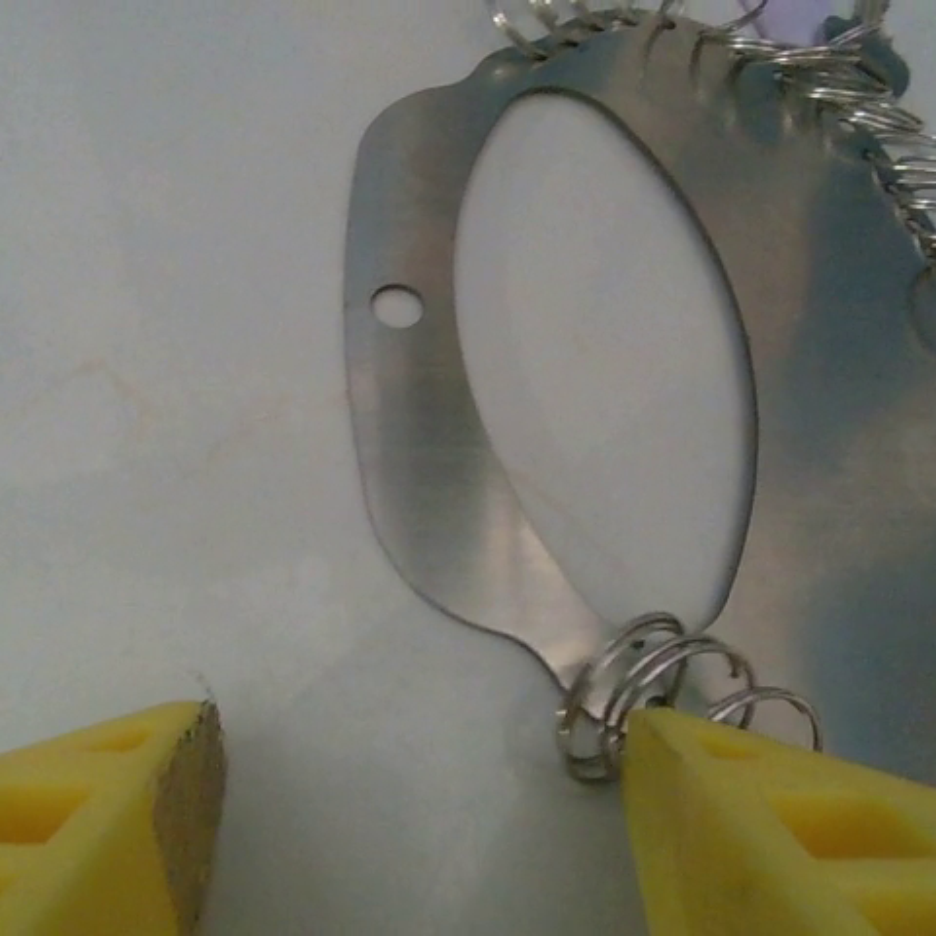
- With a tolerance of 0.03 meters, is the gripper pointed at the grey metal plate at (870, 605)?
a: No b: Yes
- a: No
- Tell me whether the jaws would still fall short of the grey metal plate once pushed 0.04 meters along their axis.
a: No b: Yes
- a: No
